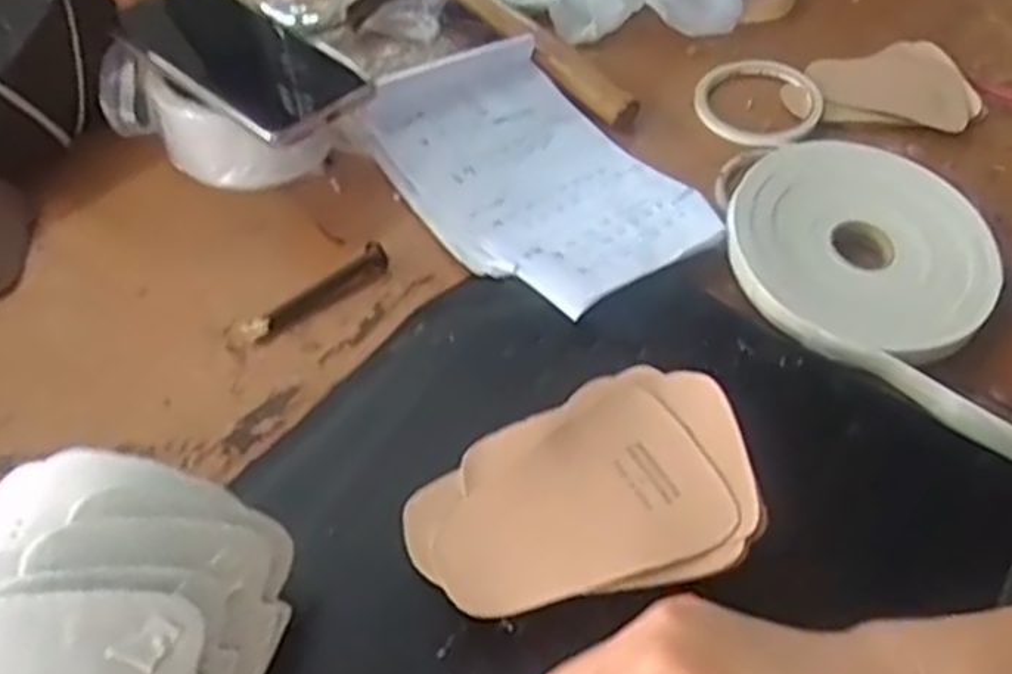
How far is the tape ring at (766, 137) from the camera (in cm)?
66.9
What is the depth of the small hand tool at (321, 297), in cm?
51.0
